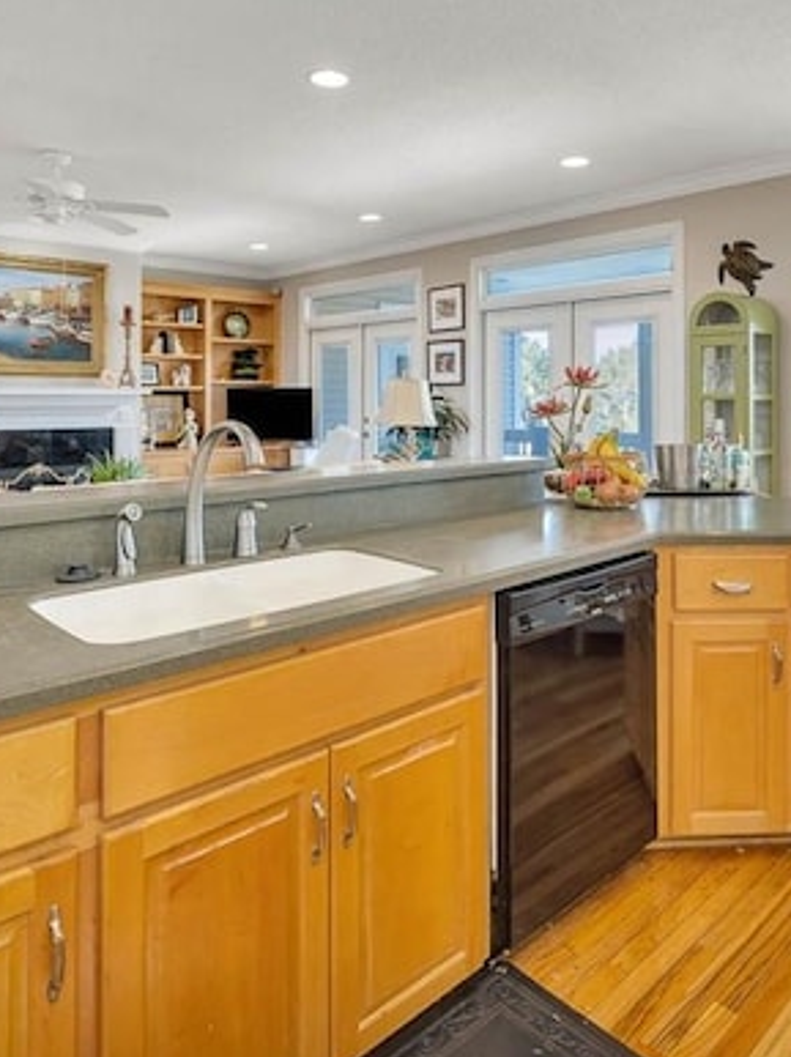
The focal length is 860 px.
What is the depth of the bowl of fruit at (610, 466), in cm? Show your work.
Endpoints: (561, 478), (647, 478)
Real size ≈ 28.3 cm
Size in the image = 647 - 561 = 86 px
Depth = focal length · real size / size in the image = 860 · 28.3 / 86 = 283.0 cm
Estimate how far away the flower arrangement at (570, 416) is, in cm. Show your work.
Endpoints: (590, 366), (556, 466)
Real size ≈ 38.4 cm
Size in the image = √((590 - 556)² + (466 - 366)²) = 106 px
Depth = focal length · real size / size in the image = 860 · 38.4 / 106 = 311.5 cm
